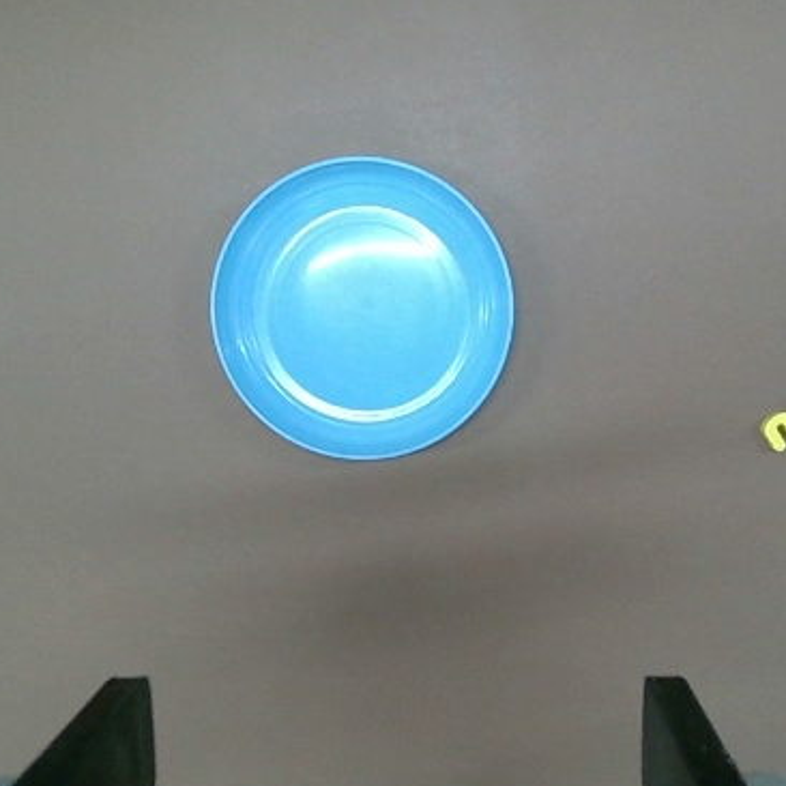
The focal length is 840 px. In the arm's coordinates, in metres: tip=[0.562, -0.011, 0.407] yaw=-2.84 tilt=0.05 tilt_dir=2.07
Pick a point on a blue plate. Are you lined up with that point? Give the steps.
Blue plate: pixel (364, 290)
Spot straight below the gripper: (433, 394)
Gap right in the image ≈ -0.045 m
Gap up in the image ≈ 0.070 m
Image right, in the arm's axes = (cos(yaw), sin(yaw)) = (cos(-2.84), sin(-2.84)) = (-0.955, -0.297)
Image up, in the arm's axes = (-sin(yaw), cos(yaw)) = (0.297, -0.955)
Move = gap right · image right + gap up · image up = -0.045 · (-0.955, -0.297) + 0.070 · (0.297, -0.955) = (0.064, -0.053) m
Target = tip + move = (0.562, -0.011) + (0.064, -0.053) = (0.626, -0.064) m
Distance to move = √(0.064² + (-0.053)²) = 0.083 m
Lined up (within 0.02 m)? 0.083 ≥ 0.02, so no
